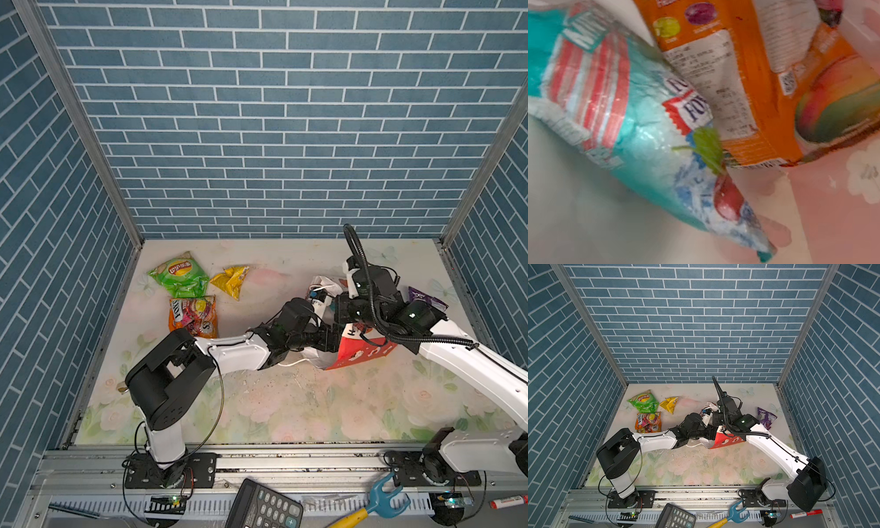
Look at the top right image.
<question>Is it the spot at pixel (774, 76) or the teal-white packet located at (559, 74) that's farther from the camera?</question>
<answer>spot at pixel (774, 76)</answer>
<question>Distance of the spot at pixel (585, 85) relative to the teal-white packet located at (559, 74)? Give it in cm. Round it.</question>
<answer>1</answer>
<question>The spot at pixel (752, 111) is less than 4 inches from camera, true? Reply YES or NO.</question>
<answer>NO</answer>
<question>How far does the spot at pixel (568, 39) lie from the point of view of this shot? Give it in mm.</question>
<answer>150</answer>
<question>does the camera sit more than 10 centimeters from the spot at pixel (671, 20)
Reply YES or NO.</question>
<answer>YES</answer>
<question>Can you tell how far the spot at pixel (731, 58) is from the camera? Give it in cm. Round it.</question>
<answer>18</answer>
